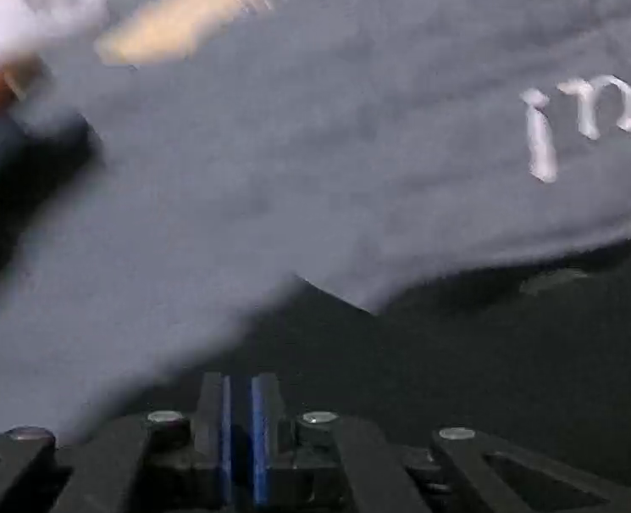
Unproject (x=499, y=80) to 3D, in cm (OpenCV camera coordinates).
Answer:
(11.6, -10.7, 36.9)

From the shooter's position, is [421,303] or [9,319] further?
[9,319]

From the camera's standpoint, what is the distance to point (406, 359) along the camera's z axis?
0.712 ft

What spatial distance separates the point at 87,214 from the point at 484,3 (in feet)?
1.115

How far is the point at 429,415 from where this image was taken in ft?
0.648

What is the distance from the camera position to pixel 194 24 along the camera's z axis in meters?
0.665

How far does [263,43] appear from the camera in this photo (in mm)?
542

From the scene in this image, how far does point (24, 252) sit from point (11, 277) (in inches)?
0.98

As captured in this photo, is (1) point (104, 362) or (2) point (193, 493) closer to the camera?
(2) point (193, 493)

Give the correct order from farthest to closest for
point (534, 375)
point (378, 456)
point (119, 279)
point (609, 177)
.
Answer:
1. point (119, 279)
2. point (609, 177)
3. point (534, 375)
4. point (378, 456)

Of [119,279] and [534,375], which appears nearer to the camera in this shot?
[534,375]

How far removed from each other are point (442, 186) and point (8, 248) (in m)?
0.316

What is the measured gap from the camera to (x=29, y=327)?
0.363m

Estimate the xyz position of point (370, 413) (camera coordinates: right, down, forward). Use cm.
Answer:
(1.9, 5.2, 20.6)

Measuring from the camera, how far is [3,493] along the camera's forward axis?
0.068 metres

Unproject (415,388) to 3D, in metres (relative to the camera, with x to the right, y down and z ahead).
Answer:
(0.034, 0.044, 0.207)

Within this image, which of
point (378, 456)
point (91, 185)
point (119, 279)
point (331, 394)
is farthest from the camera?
point (91, 185)

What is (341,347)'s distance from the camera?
230 millimetres

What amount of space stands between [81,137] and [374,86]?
22.5cm

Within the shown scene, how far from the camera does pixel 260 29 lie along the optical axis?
0.575 m

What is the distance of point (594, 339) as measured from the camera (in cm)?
18.9

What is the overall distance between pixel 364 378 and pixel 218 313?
0.116 meters

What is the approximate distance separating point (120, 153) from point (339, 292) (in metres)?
0.275
